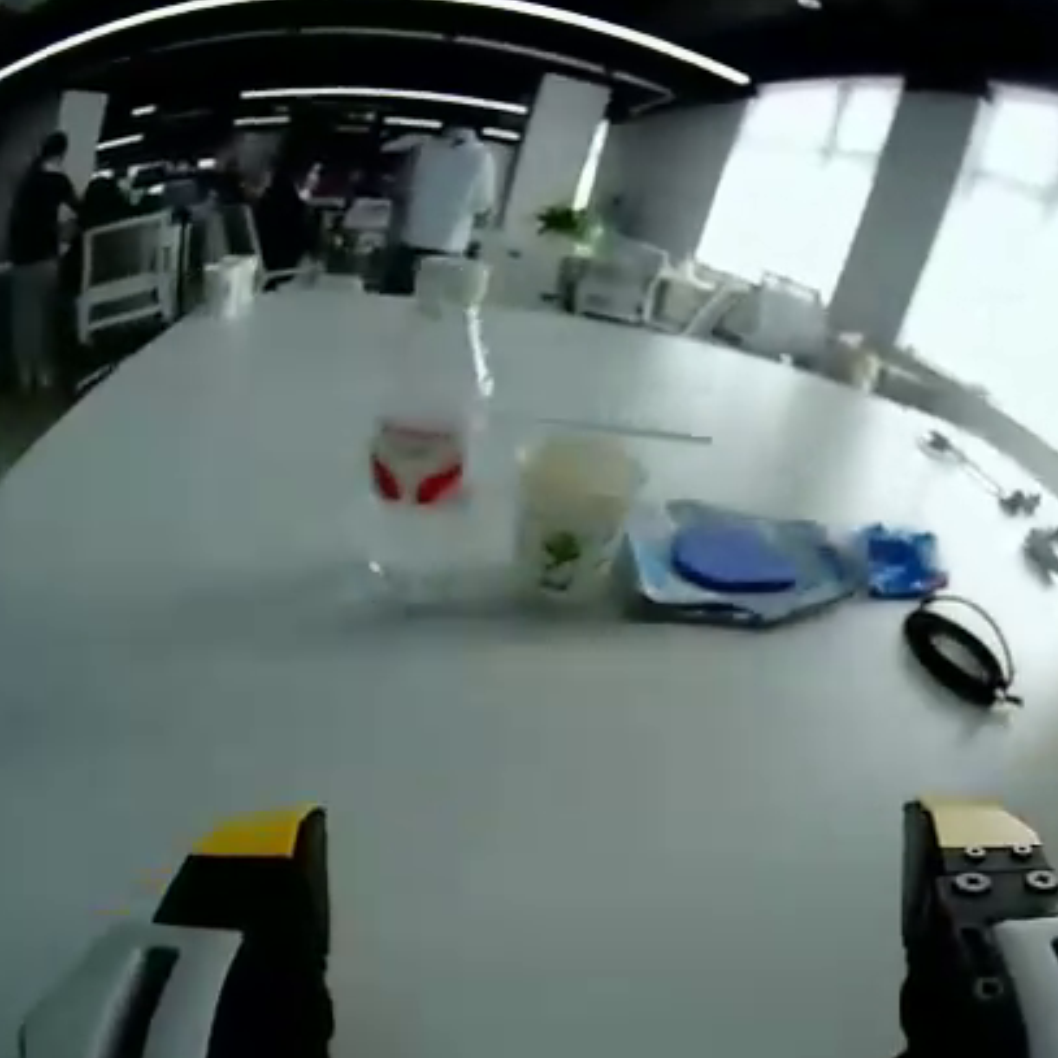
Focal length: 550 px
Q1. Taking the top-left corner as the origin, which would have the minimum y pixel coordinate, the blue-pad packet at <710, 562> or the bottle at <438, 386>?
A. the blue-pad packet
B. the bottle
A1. B

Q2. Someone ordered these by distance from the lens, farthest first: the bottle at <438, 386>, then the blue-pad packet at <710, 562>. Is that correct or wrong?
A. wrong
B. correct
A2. A

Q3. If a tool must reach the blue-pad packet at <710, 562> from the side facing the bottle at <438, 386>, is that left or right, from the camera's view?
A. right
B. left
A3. B

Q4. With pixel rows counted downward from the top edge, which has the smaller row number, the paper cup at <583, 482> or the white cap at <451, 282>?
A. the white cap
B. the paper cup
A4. A

